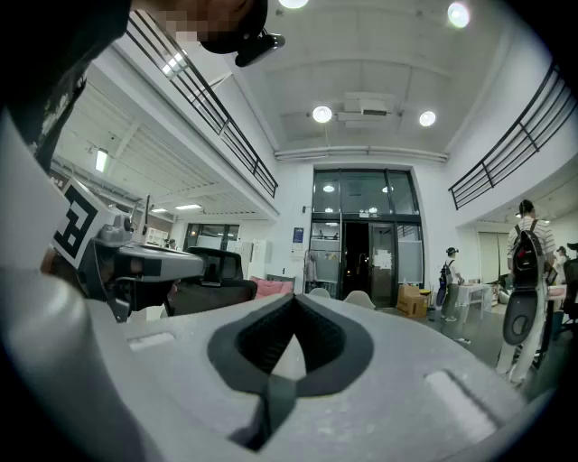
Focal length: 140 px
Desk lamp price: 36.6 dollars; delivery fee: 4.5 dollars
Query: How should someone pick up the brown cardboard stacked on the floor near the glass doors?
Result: Support it from underneath with both hands so that it doesn't tip or come apart.
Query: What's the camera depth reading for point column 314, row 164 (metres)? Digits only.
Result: 4.63
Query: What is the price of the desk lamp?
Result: 36.6 dollars
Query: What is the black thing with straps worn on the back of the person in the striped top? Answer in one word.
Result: Backpack
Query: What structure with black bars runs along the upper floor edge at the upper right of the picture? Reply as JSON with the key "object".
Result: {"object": "railing"}
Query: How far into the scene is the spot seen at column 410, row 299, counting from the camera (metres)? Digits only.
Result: 2.50
